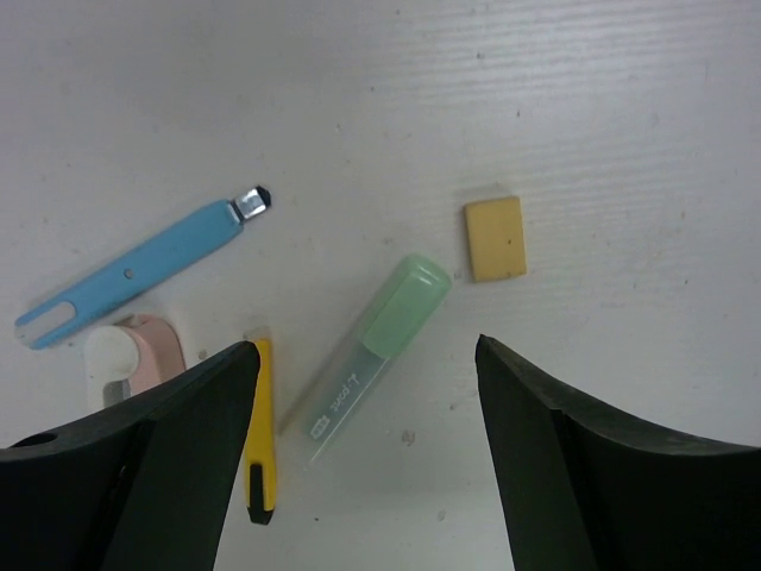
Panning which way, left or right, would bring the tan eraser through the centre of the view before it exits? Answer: Right
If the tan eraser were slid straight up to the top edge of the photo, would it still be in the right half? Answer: Yes
